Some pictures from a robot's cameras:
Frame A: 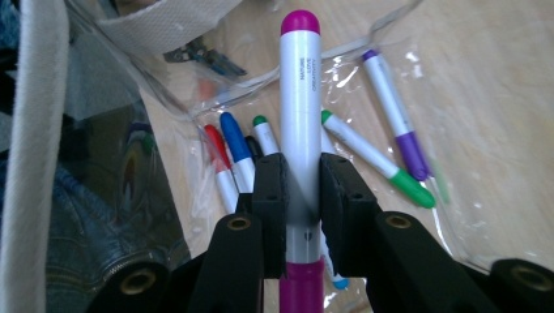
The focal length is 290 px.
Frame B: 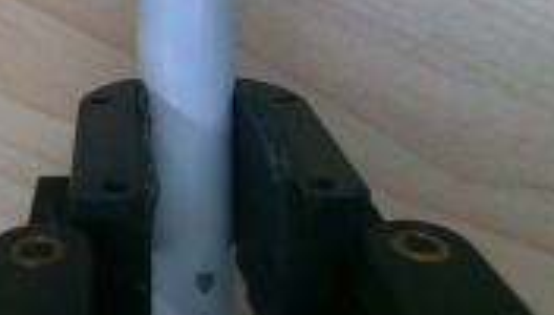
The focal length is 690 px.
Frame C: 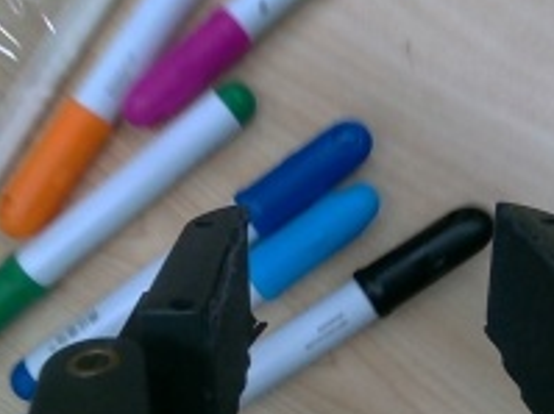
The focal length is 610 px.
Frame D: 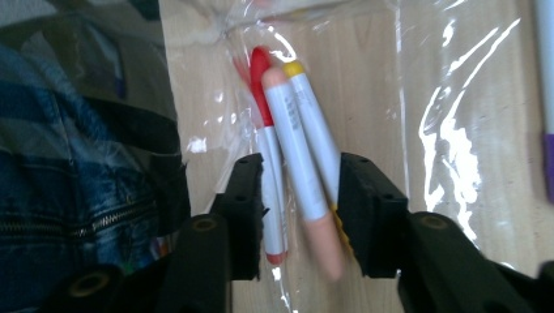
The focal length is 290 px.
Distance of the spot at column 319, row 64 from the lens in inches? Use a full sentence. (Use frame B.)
The distance from the camera to the spot at column 319, row 64 is 5.4 inches.
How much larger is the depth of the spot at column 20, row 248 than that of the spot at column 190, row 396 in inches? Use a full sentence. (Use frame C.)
Depth-wise, the spot at column 20, row 248 exceeds the spot at column 190, row 396 by 4.8 inches.
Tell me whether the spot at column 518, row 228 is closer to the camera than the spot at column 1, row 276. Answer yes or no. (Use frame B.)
no
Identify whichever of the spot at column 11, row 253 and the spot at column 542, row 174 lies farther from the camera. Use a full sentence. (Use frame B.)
Between the spot at column 11, row 253 and the spot at column 542, row 174, the object deeper in the scene is the spot at column 542, row 174.
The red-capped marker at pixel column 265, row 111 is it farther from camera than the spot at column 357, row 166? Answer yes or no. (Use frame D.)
yes
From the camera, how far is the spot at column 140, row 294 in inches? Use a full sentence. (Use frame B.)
The range from the camera to the spot at column 140, row 294 is 3.1 inches.
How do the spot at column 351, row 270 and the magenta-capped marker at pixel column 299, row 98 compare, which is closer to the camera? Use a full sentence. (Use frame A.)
From the camera's viewpoint, the closer of the spot at column 351, row 270 and the magenta-capped marker at pixel column 299, row 98 is the spot at column 351, row 270.
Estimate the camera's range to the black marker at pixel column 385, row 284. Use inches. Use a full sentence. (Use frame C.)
Along the camera's viewing axis, the black marker at pixel column 385, row 284 is 7.2 inches out.
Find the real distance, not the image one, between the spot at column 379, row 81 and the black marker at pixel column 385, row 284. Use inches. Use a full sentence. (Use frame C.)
The actual distance between the spot at column 379, row 81 and the black marker at pixel column 385, row 284 is close to 2.8 inches.
